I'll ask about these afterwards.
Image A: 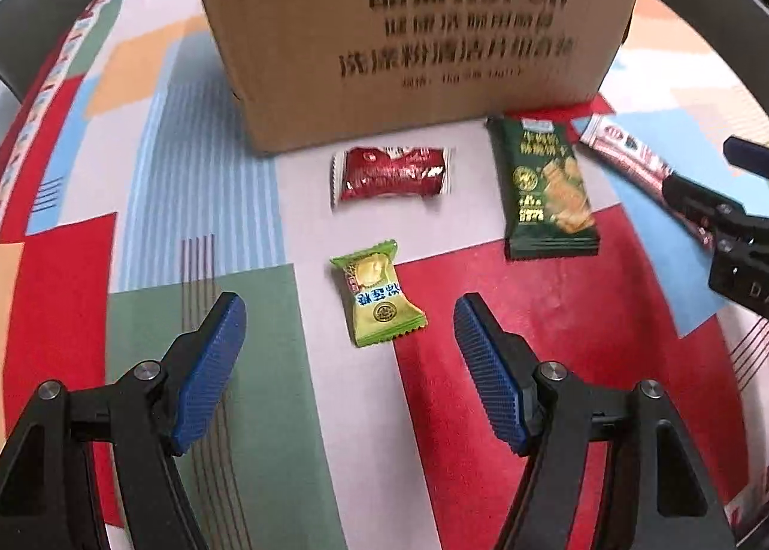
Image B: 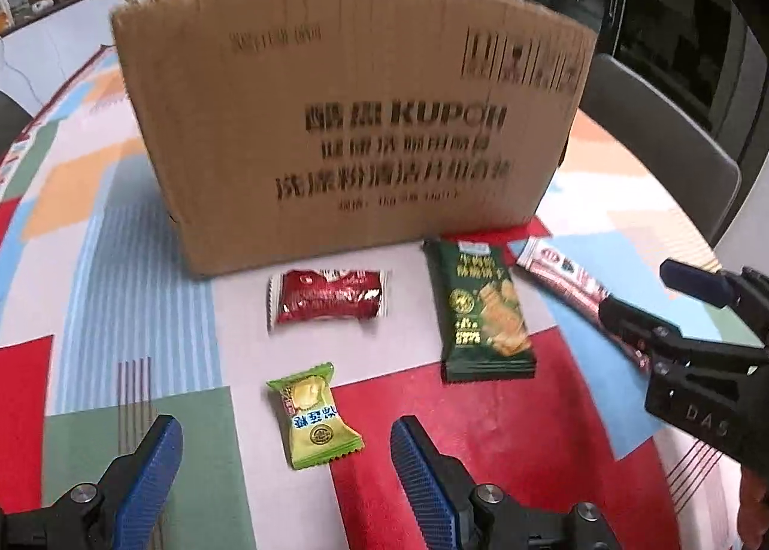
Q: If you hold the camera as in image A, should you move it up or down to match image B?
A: up
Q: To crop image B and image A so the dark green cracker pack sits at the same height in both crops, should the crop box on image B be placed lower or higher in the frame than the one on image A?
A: lower
